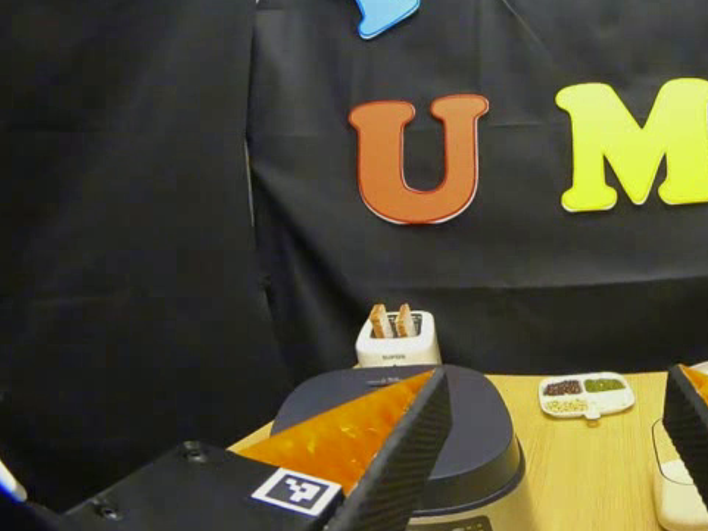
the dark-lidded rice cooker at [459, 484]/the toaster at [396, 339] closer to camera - the dark-lidded rice cooker
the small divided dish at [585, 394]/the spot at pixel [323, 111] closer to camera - the small divided dish at [585, 394]
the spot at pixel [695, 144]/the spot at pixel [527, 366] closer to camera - the spot at pixel [695, 144]
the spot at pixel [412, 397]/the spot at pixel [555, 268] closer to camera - the spot at pixel [412, 397]
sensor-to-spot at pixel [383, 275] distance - 107.9 centimeters
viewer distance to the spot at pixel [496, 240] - 95.3 centimeters
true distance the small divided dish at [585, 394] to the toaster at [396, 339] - 34.0 centimeters
